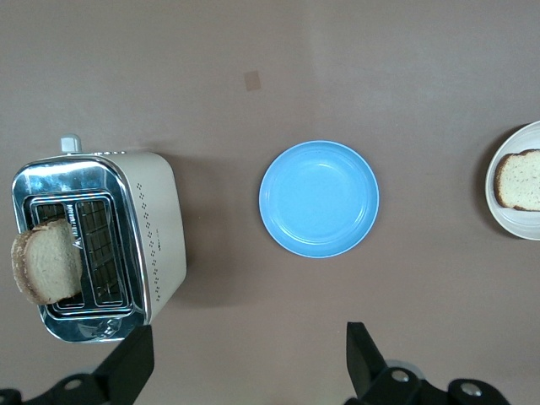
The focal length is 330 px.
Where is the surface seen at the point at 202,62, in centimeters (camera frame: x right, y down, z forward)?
(-11.6, -23.5, 53.3)

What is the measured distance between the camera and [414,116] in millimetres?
534

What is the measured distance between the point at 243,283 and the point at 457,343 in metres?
0.414

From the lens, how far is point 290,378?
63.2 centimetres

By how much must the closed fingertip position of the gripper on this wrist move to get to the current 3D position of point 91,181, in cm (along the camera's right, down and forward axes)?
(-20.7, -9.1, 22.6)

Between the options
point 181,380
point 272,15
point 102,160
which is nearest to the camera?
point 102,160

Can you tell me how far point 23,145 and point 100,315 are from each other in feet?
1.181

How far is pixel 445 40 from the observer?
51.1 centimetres

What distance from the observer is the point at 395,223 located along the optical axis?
0.567m

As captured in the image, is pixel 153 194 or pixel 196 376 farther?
pixel 196 376

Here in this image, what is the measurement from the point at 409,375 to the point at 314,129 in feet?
1.569

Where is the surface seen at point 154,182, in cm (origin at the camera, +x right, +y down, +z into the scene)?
(-17.1, -3.4, 47.5)

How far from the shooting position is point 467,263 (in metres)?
0.574

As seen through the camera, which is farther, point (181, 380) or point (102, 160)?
point (181, 380)

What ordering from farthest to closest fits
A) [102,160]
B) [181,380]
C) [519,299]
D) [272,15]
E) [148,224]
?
[181,380]
[519,299]
[272,15]
[148,224]
[102,160]

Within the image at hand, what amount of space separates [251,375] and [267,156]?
42.5 cm

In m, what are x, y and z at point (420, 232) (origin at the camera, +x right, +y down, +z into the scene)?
(0.258, 0.046, 0.568)

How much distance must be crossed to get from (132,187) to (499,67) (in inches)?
22.86

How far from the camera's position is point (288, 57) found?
52.6cm

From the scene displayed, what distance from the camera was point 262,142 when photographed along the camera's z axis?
1.811 feet

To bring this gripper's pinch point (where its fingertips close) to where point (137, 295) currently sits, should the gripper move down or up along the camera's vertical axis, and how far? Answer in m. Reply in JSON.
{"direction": "down", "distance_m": 0.054}

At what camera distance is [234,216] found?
0.578 metres

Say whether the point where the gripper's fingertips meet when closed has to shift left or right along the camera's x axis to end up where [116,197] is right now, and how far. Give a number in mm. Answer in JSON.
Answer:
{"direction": "left", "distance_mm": 180}

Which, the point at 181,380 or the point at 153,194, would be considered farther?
the point at 181,380

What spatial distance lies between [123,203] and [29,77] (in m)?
0.350

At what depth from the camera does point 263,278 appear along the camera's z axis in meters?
0.597

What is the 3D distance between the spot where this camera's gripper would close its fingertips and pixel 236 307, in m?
0.467
